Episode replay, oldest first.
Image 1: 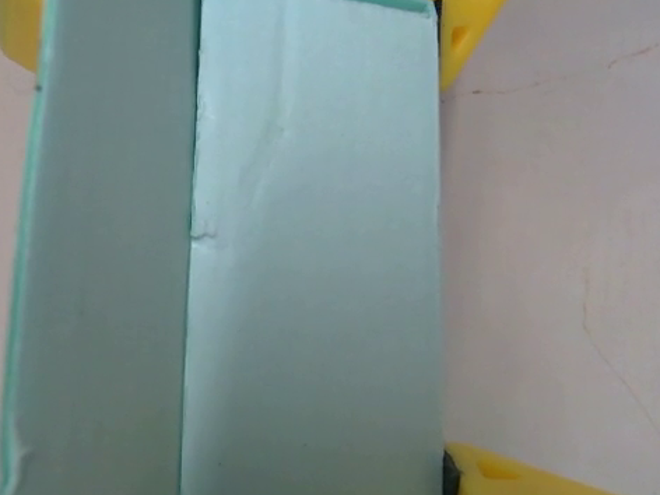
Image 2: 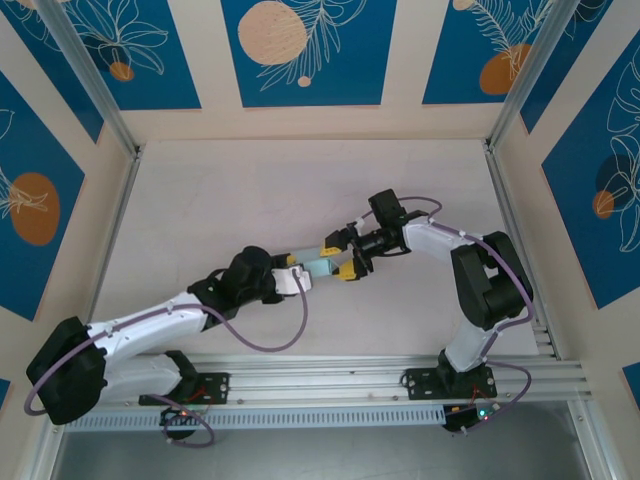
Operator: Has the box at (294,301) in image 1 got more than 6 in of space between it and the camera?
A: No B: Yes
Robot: A
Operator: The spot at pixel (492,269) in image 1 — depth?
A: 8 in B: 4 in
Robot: A
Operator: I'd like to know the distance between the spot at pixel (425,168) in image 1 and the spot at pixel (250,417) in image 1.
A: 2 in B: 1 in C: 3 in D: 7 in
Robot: A
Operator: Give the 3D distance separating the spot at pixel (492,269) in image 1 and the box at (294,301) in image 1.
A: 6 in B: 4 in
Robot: A
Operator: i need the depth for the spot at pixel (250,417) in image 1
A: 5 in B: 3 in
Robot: B
